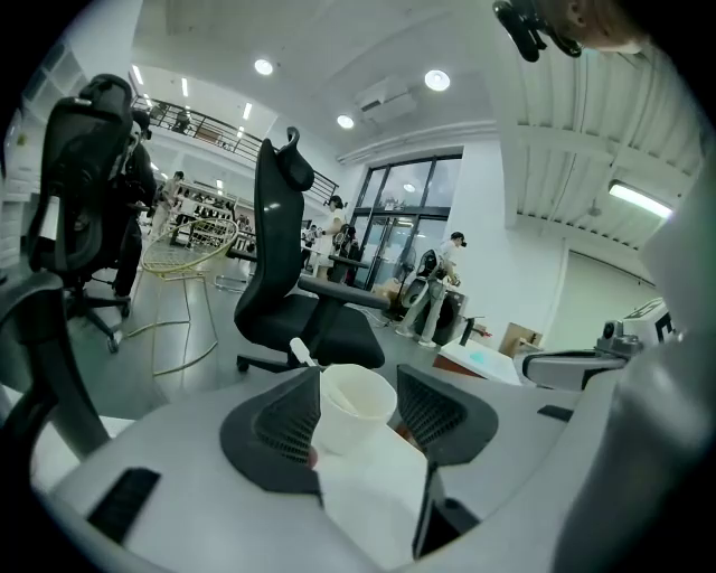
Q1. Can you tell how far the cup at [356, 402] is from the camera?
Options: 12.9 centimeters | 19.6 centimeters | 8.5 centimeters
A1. 19.6 centimeters

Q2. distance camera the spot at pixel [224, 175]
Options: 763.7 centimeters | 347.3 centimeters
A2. 347.3 centimeters

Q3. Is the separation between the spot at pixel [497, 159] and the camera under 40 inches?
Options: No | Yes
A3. No

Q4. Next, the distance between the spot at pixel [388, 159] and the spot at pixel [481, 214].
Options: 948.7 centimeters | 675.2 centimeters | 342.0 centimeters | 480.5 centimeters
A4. 342.0 centimeters

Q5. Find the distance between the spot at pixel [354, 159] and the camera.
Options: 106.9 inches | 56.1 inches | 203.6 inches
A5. 203.6 inches

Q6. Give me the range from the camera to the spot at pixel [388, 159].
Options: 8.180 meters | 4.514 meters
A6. 4.514 meters

